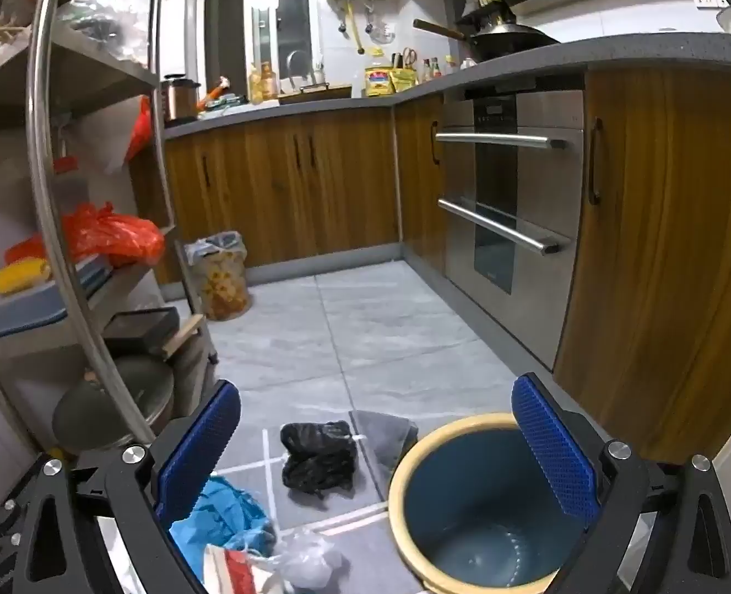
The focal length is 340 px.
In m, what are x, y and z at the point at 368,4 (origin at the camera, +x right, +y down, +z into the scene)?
(-0.004, -1.756, 1.478)

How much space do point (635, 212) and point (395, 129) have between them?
1.20m

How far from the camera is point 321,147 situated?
1350 millimetres

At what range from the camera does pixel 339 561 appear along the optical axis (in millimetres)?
282

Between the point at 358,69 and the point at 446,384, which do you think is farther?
the point at 358,69

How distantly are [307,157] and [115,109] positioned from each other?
0.84 meters

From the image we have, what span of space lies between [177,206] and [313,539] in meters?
1.44

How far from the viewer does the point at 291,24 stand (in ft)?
5.20

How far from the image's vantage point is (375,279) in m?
1.50

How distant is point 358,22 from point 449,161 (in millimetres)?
1375

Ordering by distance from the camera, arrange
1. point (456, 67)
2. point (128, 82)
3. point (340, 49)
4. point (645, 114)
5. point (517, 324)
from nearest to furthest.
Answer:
1. point (645, 114)
2. point (128, 82)
3. point (517, 324)
4. point (456, 67)
5. point (340, 49)

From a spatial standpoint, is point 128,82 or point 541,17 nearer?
point 128,82

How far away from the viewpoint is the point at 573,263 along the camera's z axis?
0.57m

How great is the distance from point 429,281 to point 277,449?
3.476 ft

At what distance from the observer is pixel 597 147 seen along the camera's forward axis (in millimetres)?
432

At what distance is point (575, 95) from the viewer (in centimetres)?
43.3

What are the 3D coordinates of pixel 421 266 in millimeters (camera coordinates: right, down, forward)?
(239, -130, 1430)

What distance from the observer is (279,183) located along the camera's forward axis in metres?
1.37

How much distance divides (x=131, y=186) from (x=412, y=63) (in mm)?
1551

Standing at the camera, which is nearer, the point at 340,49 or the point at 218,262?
the point at 218,262

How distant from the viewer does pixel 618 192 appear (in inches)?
16.37

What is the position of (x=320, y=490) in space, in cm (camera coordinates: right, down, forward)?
(-5.8, 24.1, 37.1)

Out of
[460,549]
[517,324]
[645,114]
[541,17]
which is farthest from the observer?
[541,17]
